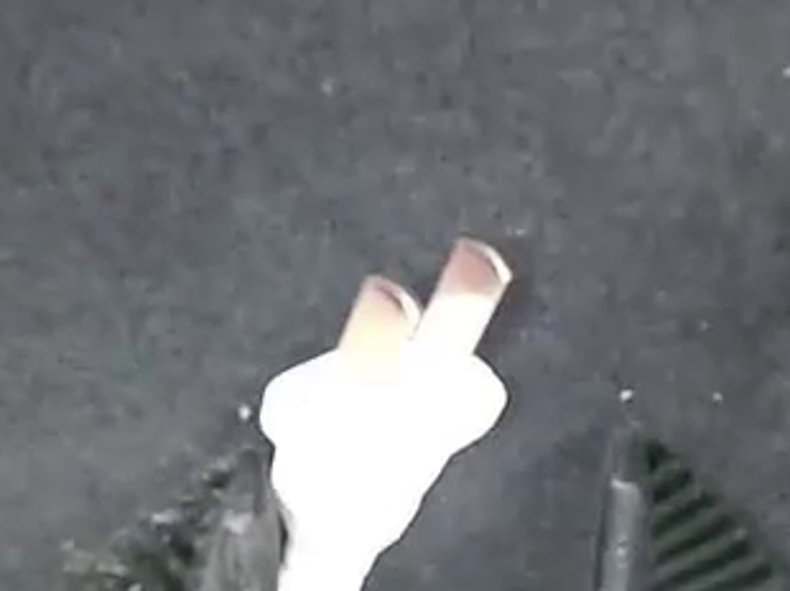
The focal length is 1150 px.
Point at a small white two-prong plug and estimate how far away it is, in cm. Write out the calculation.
Pixel: (363, 436)
Edge pixels: (282, 373), (432, 483)
Apparent span = √((432 − 282)² + (483 − 373)²) = 186 px
Real span ≈ 2.0 cm
Depth = focal length × real span / apparent span = 1150 × 2.0 / 186 = 12.4 cm
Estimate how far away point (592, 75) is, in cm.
10.8
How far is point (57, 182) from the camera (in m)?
0.11
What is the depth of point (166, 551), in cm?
10.5
